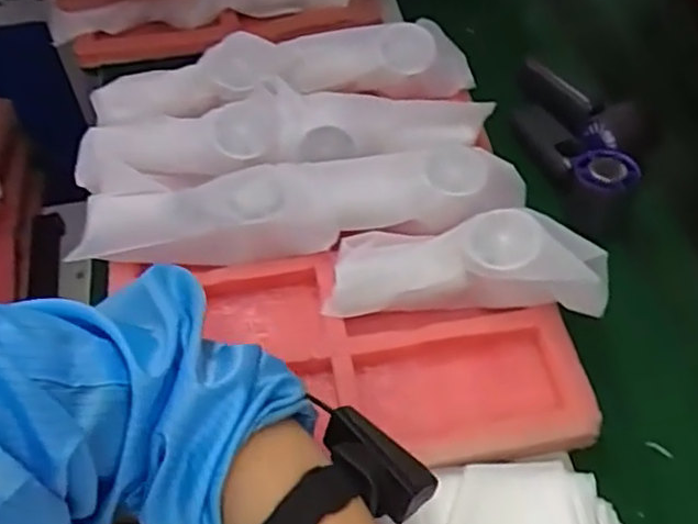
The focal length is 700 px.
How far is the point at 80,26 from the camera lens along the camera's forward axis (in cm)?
75.0

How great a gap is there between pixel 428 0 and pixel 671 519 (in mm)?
780

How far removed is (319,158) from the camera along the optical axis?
57.7 centimetres

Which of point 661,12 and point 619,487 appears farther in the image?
point 661,12

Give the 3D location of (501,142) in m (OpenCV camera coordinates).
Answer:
(0.137, -0.107, 0.627)

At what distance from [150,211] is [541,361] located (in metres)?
0.317

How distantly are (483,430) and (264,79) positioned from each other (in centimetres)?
34.2

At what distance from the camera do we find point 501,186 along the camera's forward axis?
0.555 metres

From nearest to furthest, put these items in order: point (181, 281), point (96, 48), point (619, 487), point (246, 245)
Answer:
point (181, 281) → point (619, 487) → point (246, 245) → point (96, 48)

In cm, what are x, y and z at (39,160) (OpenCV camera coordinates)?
(-44.5, -14.5, 100.8)

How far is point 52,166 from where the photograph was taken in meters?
1.014

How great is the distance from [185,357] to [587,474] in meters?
0.273

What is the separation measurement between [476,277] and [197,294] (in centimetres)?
21.9

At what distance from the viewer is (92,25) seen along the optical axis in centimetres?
74.5

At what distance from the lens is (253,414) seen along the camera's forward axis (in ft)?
1.191

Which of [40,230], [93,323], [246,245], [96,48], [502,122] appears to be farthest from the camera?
[40,230]

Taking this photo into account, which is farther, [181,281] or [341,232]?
[341,232]

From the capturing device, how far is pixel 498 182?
554 mm

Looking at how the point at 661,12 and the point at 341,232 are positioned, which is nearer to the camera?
the point at 341,232

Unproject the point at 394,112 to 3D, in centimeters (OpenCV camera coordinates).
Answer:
(3.8, -12.6, 59.0)

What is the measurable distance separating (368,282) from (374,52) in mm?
242

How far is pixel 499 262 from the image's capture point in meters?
0.489

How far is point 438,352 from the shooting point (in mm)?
514
